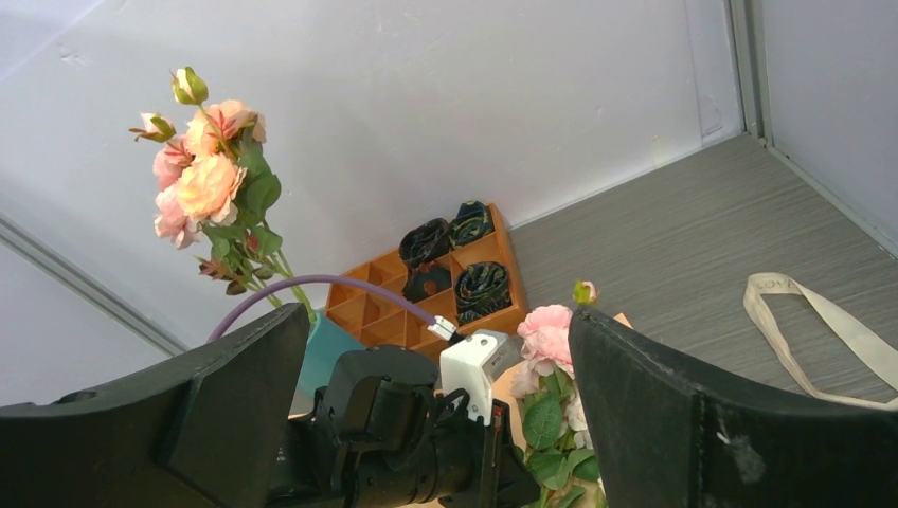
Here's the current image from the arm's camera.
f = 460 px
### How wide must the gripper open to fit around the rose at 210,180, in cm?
My estimate is 5.4 cm.

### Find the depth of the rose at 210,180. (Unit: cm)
40.6 cm or so.

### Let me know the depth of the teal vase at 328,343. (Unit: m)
The depth is 0.486 m.

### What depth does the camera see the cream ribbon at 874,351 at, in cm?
Roughly 40.3 cm from the viewpoint.

